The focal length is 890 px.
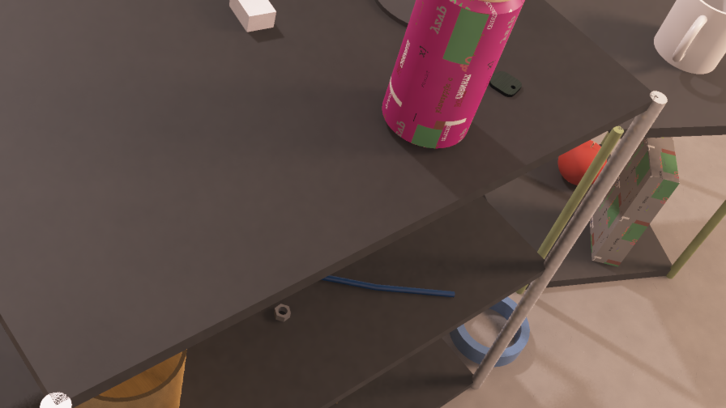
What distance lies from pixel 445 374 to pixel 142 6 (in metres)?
0.59

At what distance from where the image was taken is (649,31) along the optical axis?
1079 millimetres

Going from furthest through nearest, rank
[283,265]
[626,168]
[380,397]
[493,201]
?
[493,201], [626,168], [380,397], [283,265]

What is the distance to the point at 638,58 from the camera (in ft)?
3.41

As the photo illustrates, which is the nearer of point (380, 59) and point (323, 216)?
point (323, 216)

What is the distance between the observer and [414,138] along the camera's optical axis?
1.980 feet

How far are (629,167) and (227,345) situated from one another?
64.2 cm

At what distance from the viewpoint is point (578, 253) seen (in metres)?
1.22

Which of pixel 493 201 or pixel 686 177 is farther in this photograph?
pixel 686 177

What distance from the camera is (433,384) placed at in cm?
103.9

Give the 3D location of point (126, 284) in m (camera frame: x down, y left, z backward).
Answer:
(0.045, 0.131, -0.494)

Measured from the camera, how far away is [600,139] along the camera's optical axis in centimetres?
140.6

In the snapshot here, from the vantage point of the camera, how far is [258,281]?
51.5cm

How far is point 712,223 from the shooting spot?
115.4cm

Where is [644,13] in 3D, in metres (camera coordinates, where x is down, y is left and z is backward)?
(-0.236, -0.349, -1.103)

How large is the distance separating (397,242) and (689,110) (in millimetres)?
386

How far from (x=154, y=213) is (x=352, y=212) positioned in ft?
0.40
